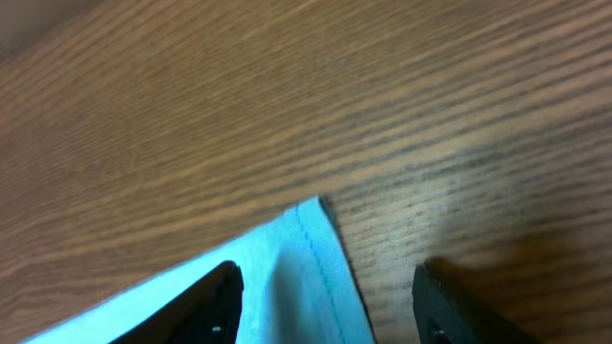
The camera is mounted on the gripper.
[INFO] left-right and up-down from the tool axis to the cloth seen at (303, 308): left 1 centimetre, down 2 centimetres
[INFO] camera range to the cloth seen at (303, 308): 11 centimetres
